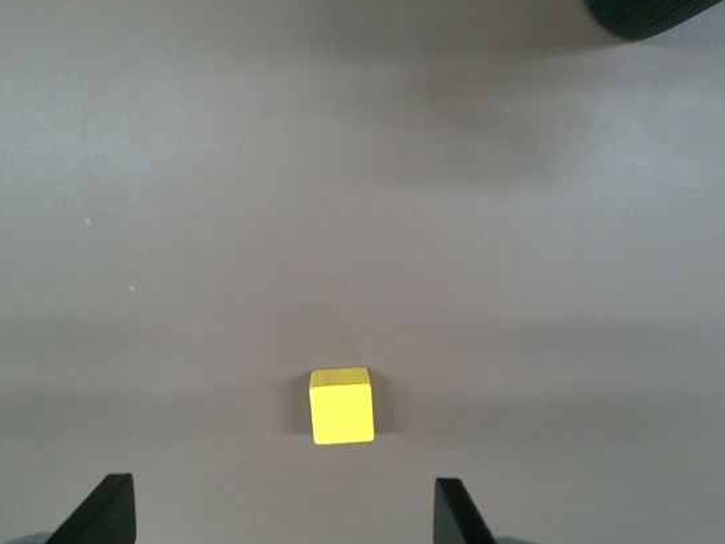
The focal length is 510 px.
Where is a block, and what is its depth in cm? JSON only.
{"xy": [341, 391], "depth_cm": 41.1}
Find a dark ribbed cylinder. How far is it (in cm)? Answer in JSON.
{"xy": [634, 12], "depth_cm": 35.7}
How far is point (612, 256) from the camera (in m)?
0.432
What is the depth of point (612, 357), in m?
0.448
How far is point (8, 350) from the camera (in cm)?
46.3
